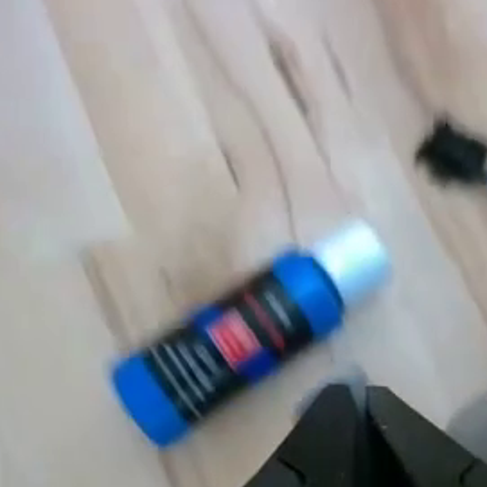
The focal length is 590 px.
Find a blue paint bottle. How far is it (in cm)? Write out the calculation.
Location: (232, 344)
Edge pixels: (130, 412), (381, 245)
Size in pixels = √((381 − 130)² + (412 − 245)²) = 301 px
Actual size ≈ 9.9 cm
Depth = focal length × actual size ÷ size in pixels = 590 × 9.9 ÷ 301 = 19.4 cm
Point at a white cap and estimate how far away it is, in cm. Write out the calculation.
Location: (351, 256)
Edge pixels: (338, 233), (372, 292)
Size in pixels = √((372 − 338)² + (292 − 233)²) = 68 px
Actual size ≈ 2.4 cm
Depth = focal length × actual size ÷ size in pixels = 590 × 2.4 ÷ 68 = 20.8 cm
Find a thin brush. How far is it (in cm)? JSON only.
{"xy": [455, 153], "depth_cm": 23.3}
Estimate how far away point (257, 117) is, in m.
0.231
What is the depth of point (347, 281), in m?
0.198
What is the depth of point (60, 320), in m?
0.214
